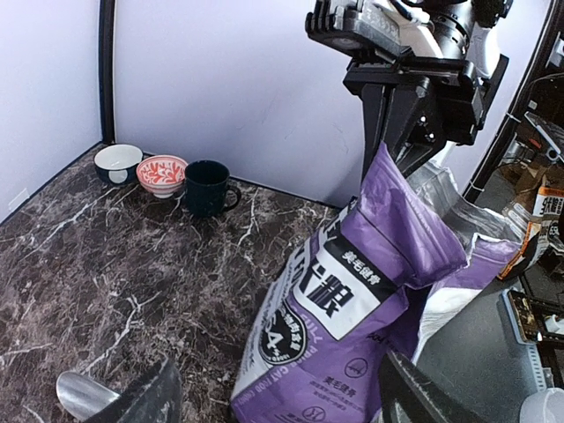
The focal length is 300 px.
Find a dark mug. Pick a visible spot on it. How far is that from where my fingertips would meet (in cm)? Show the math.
Where the fingertips would meet: at (281, 373), depth ≈ 9.2 cm
Dark mug: at (212, 189), depth ≈ 55.8 cm
Ahead = object depth - fingertip depth = 55.8 - 9.2 = 46.6 cm
Right of the fingertips ≈ -11.8 cm
Down from the fingertips ≈ -9.7 cm
Distance = sqrt(ahead^2 + right^2 + down^2) = sqrt(46.6^2 + (-11.8)^2 + (-9.7)^2) = 49.0 cm
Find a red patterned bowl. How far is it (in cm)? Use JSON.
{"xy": [159, 172], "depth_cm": 64.1}
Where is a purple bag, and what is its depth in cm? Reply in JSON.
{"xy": [310, 365], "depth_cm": 21.0}
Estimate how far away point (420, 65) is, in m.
0.166
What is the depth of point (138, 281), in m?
0.453
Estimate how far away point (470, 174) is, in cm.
65.3
